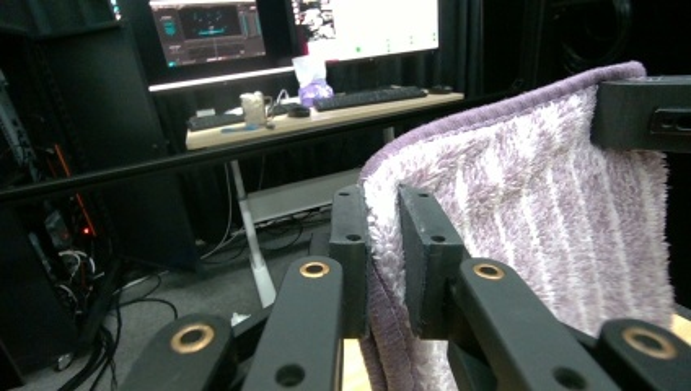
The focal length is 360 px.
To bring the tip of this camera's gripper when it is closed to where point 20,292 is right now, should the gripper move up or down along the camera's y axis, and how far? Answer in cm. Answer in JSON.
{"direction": "down", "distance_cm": 29.4}

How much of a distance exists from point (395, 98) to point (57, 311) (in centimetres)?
139.9

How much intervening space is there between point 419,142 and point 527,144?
4.4 cm

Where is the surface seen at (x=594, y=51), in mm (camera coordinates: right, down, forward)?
(820, -479, 1160)

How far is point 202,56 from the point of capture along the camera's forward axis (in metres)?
1.326

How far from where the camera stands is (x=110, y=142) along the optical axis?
143.7 cm

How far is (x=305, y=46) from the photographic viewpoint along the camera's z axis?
4.847 ft

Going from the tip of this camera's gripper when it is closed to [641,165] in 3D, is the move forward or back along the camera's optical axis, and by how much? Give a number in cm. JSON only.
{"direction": "forward", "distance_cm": 2.3}

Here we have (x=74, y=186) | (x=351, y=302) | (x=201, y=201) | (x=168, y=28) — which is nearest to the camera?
(x=351, y=302)

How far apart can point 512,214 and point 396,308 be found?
5.7 cm

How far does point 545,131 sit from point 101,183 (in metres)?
0.988

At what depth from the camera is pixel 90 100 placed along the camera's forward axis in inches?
55.10

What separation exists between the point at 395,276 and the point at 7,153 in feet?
6.332

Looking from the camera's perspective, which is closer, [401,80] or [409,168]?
[409,168]

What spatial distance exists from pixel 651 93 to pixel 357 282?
10.9 centimetres

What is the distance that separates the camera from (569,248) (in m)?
0.126

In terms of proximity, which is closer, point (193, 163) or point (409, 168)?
point (409, 168)

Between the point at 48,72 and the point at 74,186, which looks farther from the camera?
the point at 48,72

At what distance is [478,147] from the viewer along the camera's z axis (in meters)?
0.118

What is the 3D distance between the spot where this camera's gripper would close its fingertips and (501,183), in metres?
0.043

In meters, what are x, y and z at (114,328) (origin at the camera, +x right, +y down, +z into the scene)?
(-0.943, 0.540, 1.432)

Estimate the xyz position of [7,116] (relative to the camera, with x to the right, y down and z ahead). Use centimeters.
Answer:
(-136.6, -32.1, 141.9)

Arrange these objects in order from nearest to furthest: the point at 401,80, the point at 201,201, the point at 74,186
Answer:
the point at 74,186 < the point at 201,201 < the point at 401,80

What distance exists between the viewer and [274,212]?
5.460 feet

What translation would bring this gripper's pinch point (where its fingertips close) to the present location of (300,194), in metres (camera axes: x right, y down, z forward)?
(-0.225, -0.014, 1.570)

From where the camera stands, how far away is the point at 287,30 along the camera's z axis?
144.4 cm

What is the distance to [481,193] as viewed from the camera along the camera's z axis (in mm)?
112
